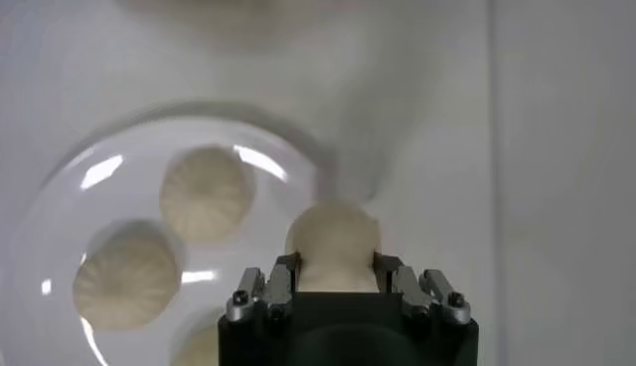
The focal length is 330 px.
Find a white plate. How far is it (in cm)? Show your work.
Position in the image: (100, 192)
Edge pixels: (66, 164), (206, 314)
Apparent size = √((206 − 66)² + (314 − 164)²) = 205 px
True size ≈ 22.2 cm
Distance = focal length × true size / apparent size = 330 × 22.2 / 205 = 35.7 cm
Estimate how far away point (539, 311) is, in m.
0.348
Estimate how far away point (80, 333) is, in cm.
33.5
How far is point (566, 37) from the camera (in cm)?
40.7
